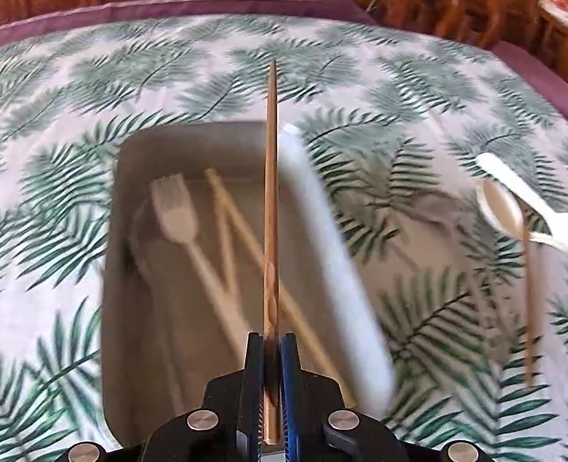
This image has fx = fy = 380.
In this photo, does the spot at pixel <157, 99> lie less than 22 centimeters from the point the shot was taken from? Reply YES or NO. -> NO.
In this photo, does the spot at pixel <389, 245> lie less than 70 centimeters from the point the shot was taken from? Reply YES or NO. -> YES.
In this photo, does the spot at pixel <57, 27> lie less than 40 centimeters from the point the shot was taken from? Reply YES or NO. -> NO.
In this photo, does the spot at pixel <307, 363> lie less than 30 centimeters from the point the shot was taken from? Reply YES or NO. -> YES.
